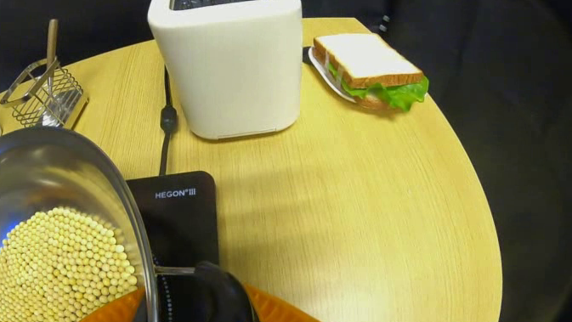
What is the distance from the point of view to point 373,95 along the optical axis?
300mm

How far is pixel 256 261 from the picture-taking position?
0.722 feet

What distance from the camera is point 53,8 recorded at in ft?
1.189

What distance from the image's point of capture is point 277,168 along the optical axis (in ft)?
0.906

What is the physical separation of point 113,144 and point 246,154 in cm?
17.2

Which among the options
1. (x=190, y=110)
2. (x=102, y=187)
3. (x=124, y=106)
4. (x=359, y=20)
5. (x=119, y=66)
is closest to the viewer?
(x=102, y=187)

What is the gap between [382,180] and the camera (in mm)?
272

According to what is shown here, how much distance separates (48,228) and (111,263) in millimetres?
79

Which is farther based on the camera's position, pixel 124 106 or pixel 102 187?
pixel 124 106

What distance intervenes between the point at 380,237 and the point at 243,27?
0.746 ft

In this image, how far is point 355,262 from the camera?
0.736 feet

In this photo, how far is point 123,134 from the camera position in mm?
302

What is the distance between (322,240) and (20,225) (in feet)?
0.916

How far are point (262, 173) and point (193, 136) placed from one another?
97mm

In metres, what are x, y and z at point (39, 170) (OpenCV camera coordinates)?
(-0.190, 0.007, 0.151)

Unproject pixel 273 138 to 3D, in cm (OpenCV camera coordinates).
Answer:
(-1.3, -2.7, 29.8)

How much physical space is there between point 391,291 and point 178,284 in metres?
0.182

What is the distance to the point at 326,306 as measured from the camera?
0.657 feet

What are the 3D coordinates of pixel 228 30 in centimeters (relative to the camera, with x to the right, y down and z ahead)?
(-3.4, -10.7, 17.4)

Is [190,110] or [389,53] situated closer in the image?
[190,110]

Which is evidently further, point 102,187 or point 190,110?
point 190,110

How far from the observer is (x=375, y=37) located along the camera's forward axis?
1.143 ft

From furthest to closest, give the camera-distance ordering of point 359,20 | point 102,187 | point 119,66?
point 359,20
point 119,66
point 102,187
